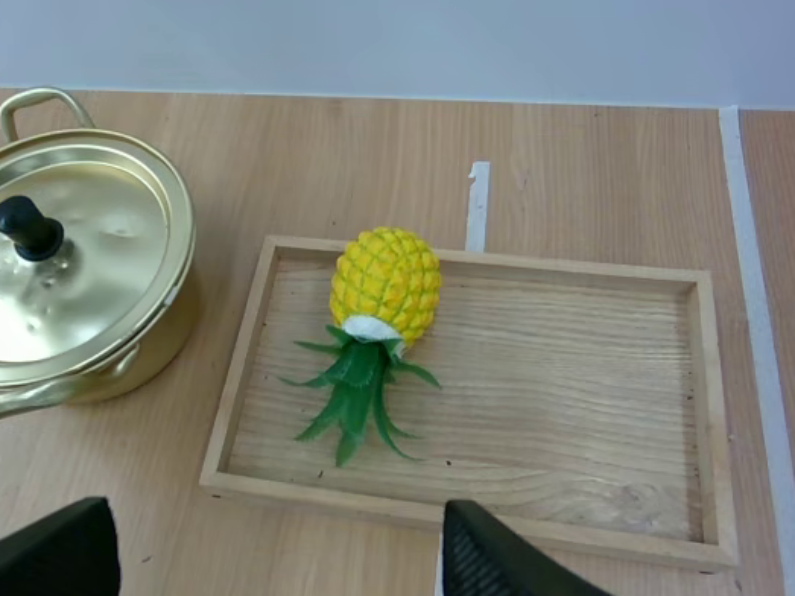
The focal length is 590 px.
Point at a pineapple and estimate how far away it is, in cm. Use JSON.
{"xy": [383, 300], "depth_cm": 29.7}
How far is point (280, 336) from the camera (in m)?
0.357
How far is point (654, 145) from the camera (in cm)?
39.7
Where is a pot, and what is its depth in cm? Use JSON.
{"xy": [73, 321], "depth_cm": 30.1}
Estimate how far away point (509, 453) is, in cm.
31.4
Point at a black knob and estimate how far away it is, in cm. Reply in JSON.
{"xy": [35, 234], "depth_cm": 30.4}
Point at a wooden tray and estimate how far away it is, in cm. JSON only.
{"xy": [573, 420], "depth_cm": 31.7}
